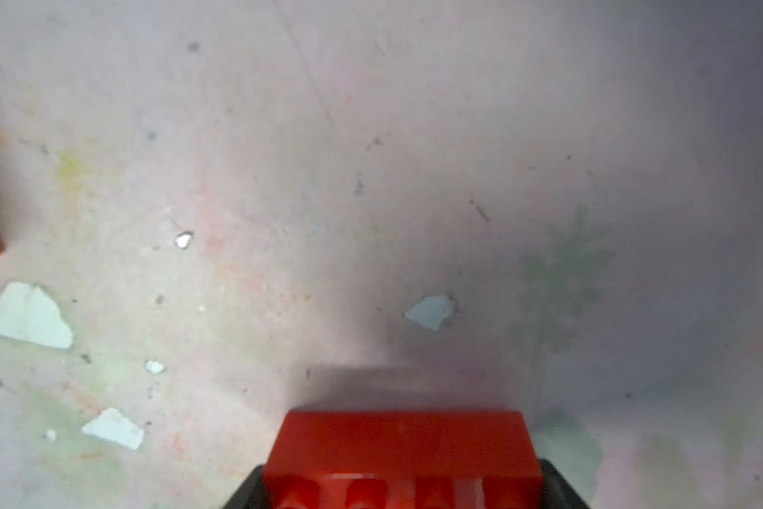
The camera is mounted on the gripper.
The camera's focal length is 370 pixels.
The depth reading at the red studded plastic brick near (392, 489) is 8.6 cm.
